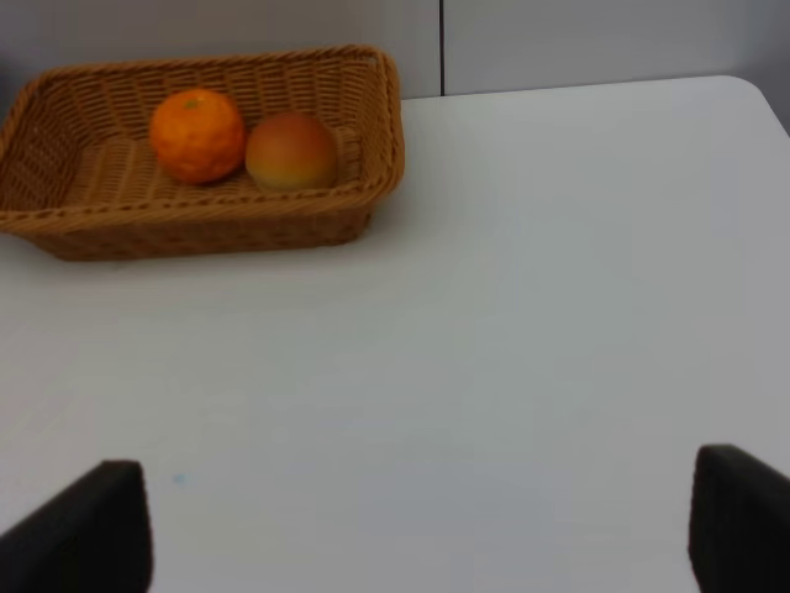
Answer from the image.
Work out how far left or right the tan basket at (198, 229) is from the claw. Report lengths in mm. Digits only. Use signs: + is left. 138
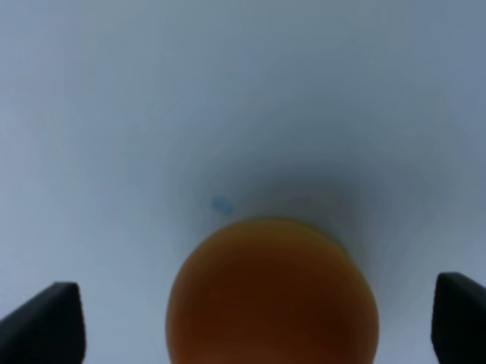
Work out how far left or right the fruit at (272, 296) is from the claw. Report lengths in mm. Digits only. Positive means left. -4
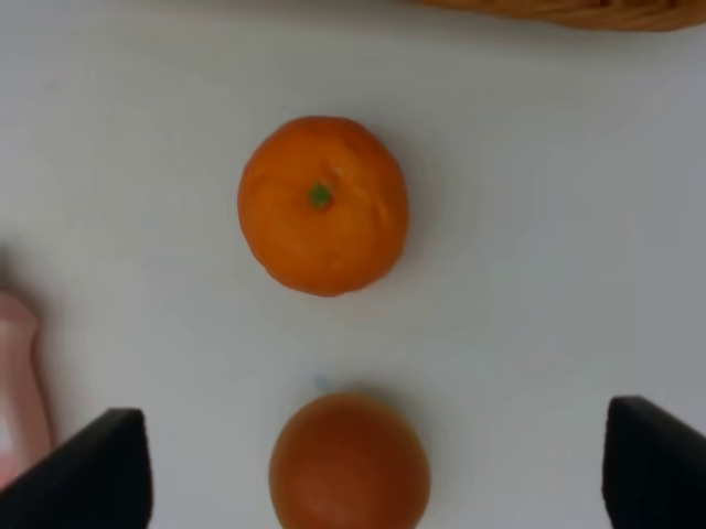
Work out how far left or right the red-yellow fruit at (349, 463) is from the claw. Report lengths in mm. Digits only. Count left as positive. 5
